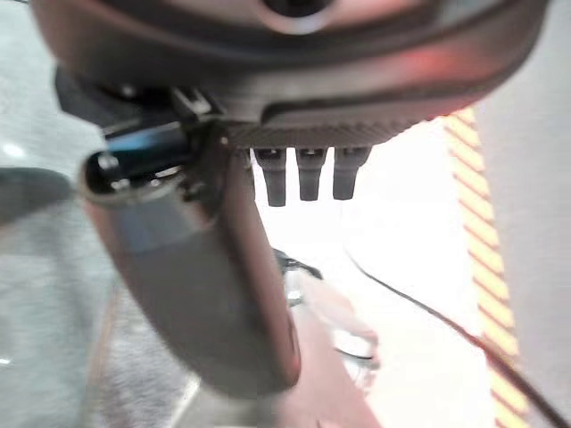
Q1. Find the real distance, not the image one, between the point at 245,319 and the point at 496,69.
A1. 78 mm

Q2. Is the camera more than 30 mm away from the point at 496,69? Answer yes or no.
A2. yes

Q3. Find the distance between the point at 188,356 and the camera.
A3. 79 mm

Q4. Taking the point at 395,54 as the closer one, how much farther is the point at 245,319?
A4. 33 mm

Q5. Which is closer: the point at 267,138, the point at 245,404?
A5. the point at 267,138

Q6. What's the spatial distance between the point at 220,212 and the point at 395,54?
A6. 43 mm

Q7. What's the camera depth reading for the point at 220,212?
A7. 59 mm

